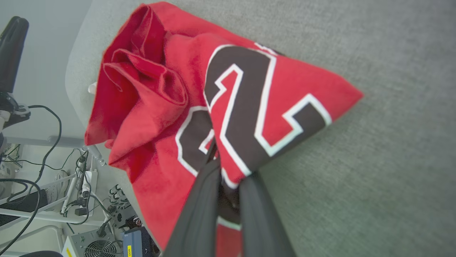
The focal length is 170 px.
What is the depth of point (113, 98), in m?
0.163
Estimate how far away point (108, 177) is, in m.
0.877
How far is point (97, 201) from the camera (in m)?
0.858
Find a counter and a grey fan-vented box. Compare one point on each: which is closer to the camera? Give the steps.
Counter: at (373, 160), depth: about 8.9 cm
Grey fan-vented box: at (96, 246), depth: about 70.0 cm
Depths: 8.9 < 70.0
Closer to the camera: counter
